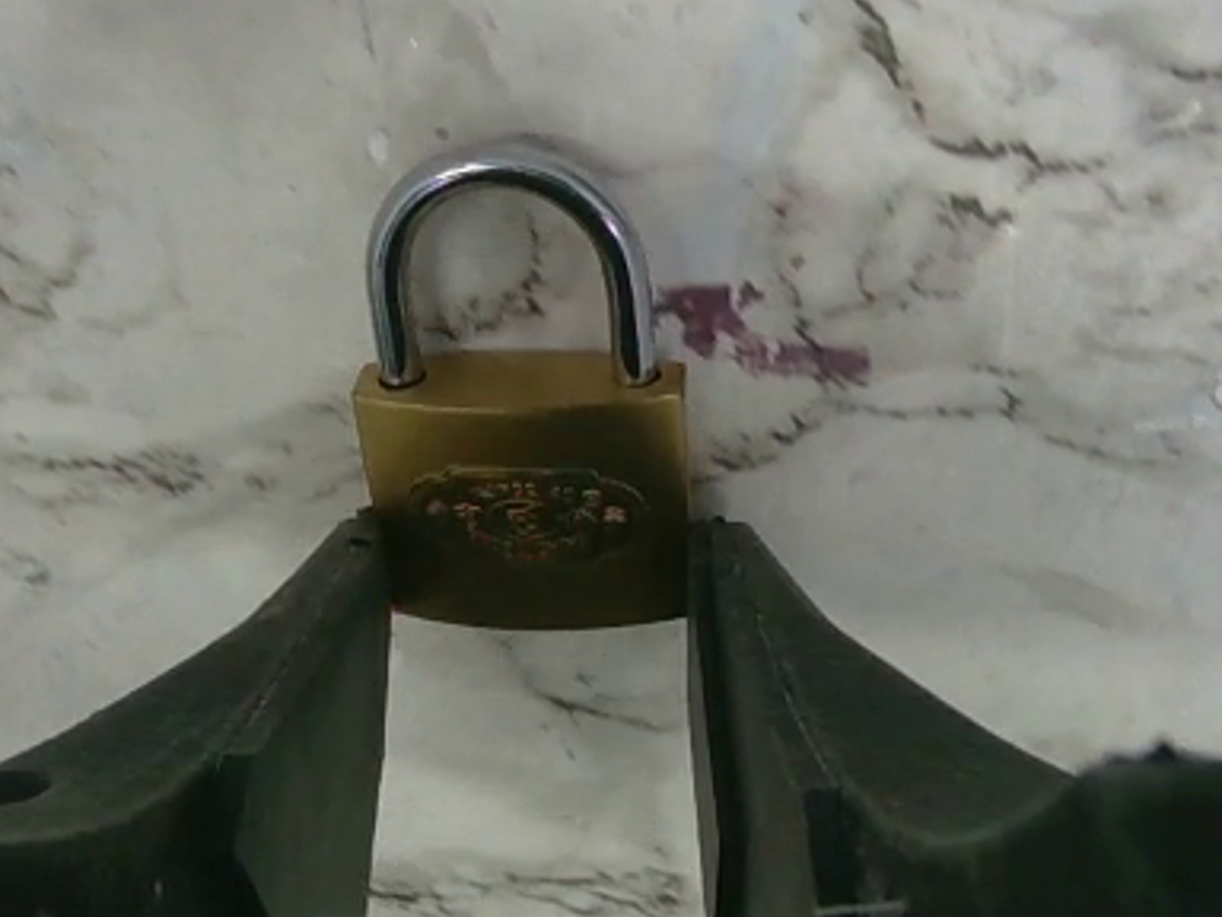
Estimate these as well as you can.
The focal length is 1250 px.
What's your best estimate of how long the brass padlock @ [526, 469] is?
Approximately 5.6 centimeters
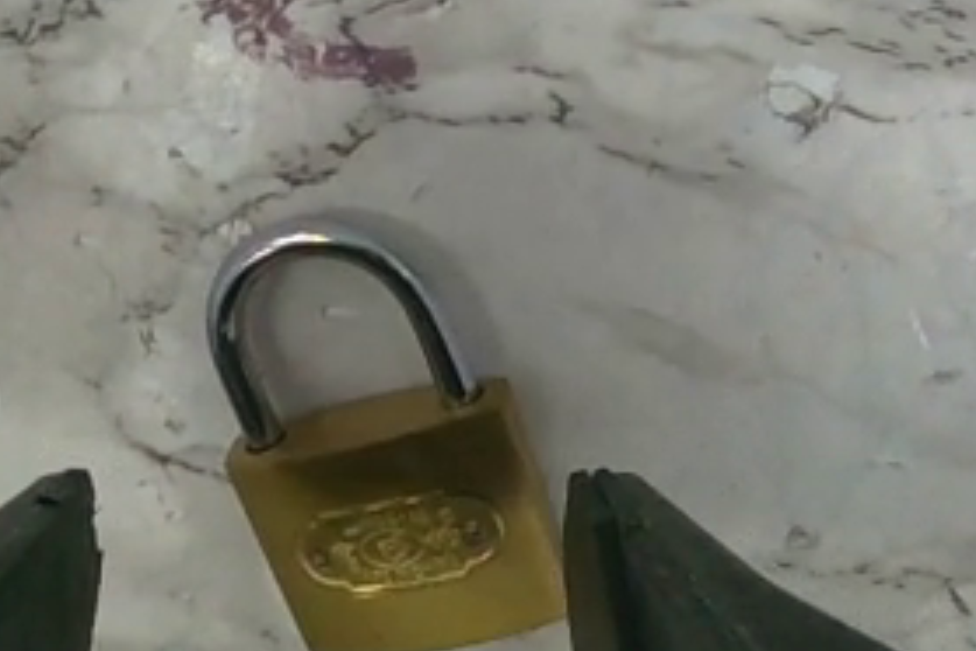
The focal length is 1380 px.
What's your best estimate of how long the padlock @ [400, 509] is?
Approximately 5.6 centimeters
